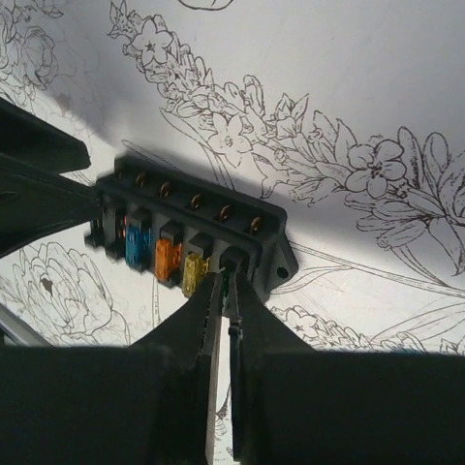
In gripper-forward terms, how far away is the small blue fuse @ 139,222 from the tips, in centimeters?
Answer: 3.1 cm
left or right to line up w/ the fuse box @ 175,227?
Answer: left
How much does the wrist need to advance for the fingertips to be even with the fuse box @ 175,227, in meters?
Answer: 0.026 m
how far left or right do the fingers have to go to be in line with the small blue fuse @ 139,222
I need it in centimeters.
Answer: 3.4 cm left
